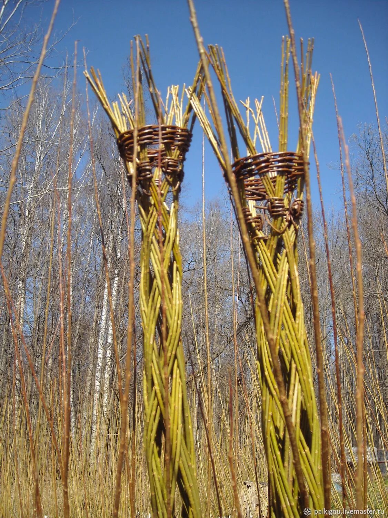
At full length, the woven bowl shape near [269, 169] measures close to 0.16 metres.
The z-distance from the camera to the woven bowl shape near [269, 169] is 1.36 metres.
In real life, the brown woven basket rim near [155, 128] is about 0.17 metres long.
